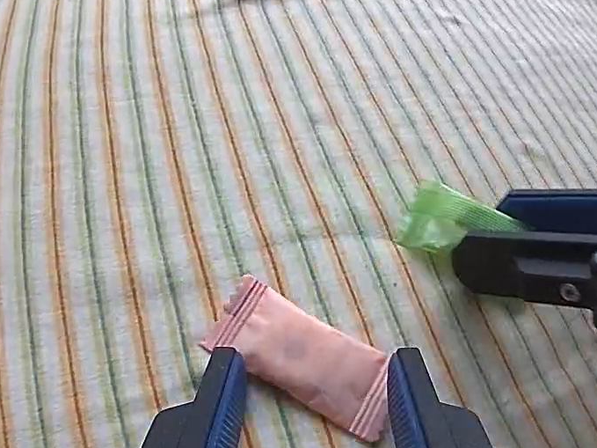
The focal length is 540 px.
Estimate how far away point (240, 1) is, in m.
0.21
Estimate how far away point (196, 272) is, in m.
0.14
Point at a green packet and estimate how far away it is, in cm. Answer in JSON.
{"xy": [441, 216], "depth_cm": 15.7}
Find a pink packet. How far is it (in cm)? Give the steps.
Location: (290, 348)
Opposite edges: (288, 392), (327, 324)
Size in pixels = √((327 - 288)² + (392 - 324)²) = 78 px
Real size ≈ 2.0 cm
Distance from the camera = focal length × real size / size in pixels = 540 × 2.0 / 78 = 13.8 cm
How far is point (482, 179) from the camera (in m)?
0.19
